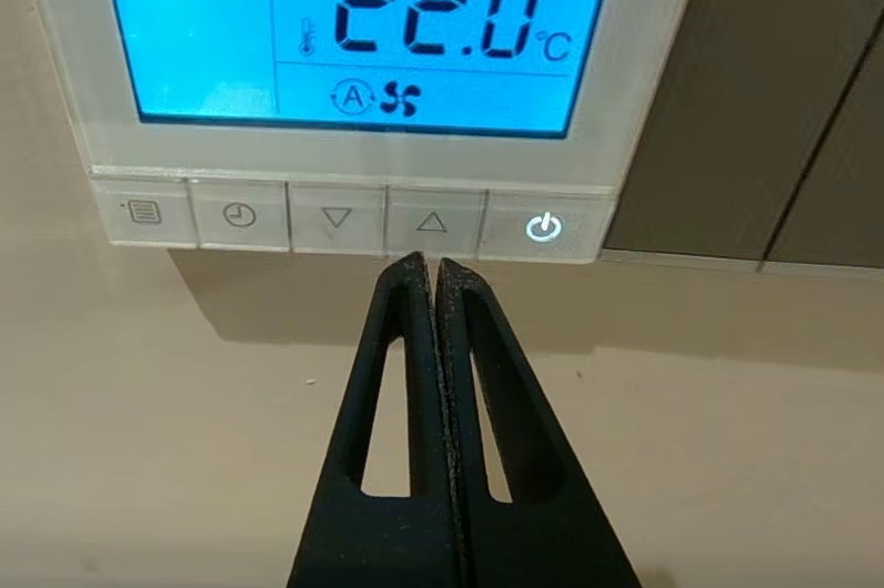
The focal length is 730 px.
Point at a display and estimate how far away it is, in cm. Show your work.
Pixel: (389, 12)
Endpoints: (117, 16), (596, 16)
Apparent span = 596 − 117 = 479 px
Actual span ≈ 6.5 cm
Distance = focal length × actual span / apparent span = 730 × 6.5 / 479 = 9.9 cm
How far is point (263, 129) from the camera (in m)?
0.11
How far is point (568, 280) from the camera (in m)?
0.15
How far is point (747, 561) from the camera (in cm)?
25.1
